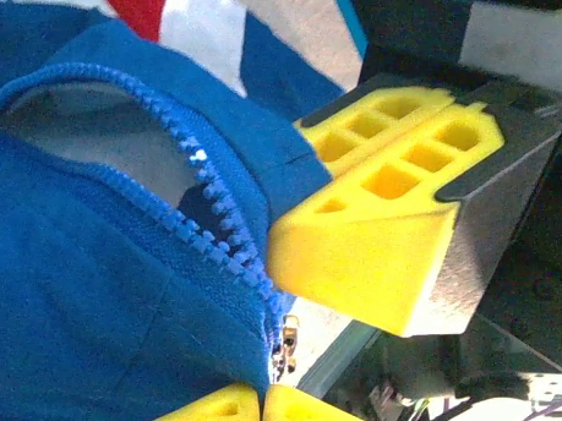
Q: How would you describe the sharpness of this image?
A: The image is somewhat soft and grainy, with little fine detail in the background.
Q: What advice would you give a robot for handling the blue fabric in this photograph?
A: The fabric should be held gently but firmly and kept flat, so that it does not bunch up or snag.
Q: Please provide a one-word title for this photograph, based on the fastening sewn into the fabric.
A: Zipper
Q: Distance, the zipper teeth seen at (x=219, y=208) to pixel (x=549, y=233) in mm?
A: ~95 mm.
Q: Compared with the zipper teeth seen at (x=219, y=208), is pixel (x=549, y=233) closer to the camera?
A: No.
